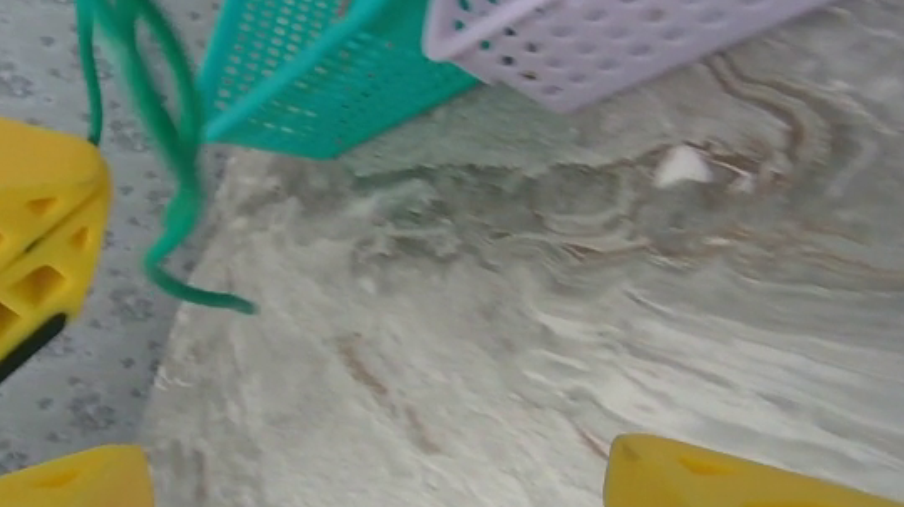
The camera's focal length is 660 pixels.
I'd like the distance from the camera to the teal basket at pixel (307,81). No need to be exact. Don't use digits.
Fourteen inches

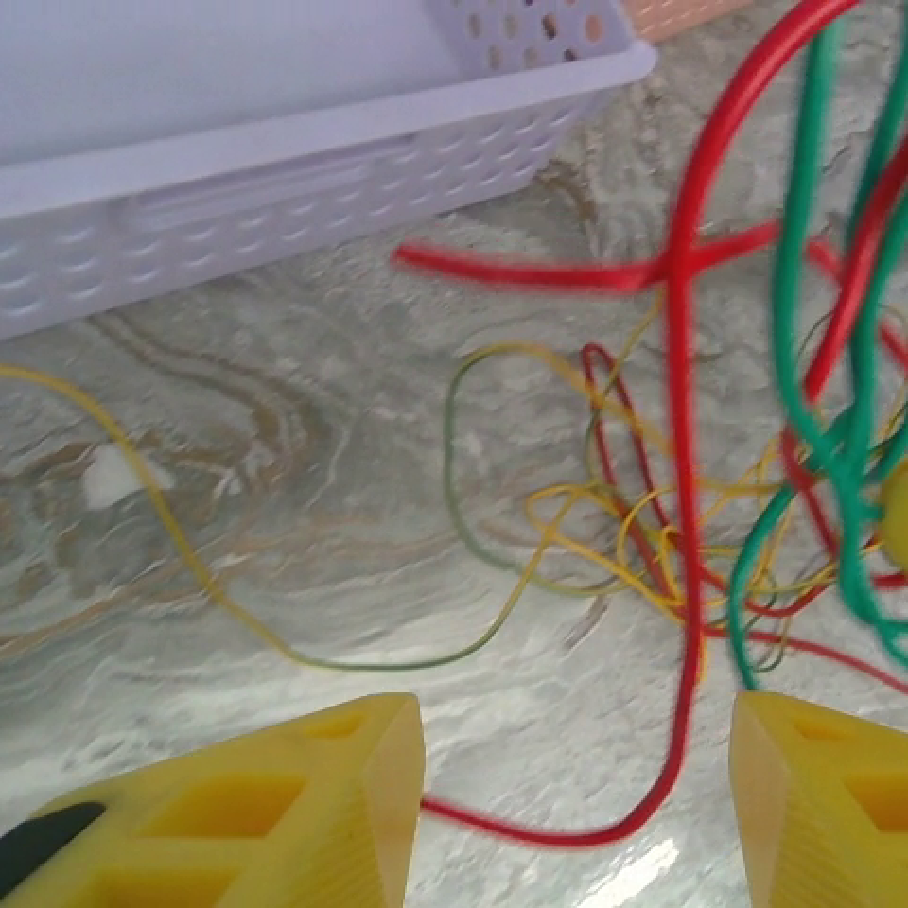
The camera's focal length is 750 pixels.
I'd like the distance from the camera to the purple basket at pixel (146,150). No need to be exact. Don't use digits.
Six inches

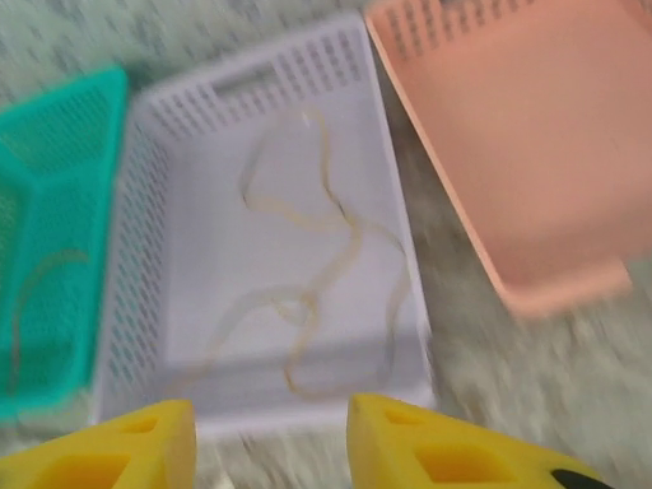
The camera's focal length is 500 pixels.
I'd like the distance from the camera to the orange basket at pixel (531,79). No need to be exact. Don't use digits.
Seventeen inches

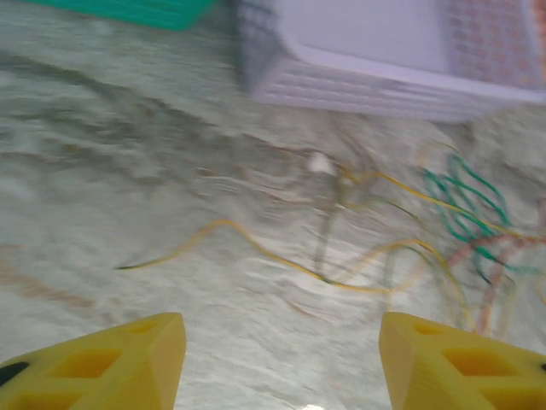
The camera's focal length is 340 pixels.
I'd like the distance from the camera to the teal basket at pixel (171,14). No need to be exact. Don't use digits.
Eight inches

